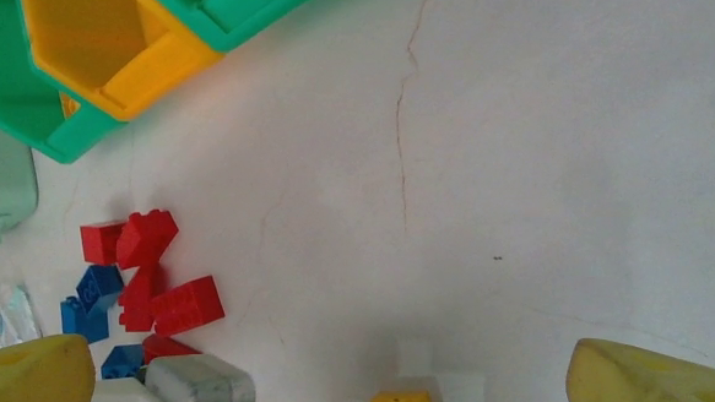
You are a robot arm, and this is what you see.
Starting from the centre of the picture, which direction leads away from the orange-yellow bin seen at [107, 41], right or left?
Right
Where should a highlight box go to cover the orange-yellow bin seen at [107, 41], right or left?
Left
